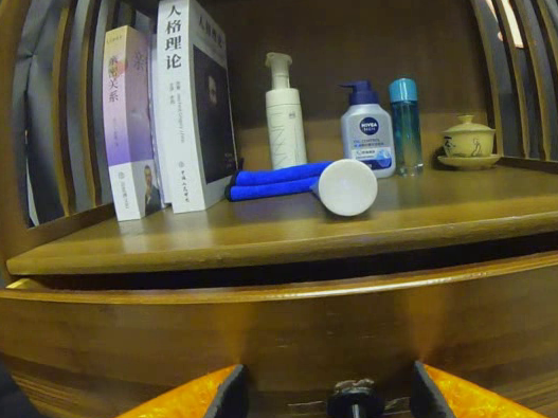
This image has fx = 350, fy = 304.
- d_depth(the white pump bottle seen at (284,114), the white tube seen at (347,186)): 20.5cm
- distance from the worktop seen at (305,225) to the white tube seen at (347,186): 3.9cm
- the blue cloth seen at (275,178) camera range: 36.3cm
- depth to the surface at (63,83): 29.1cm
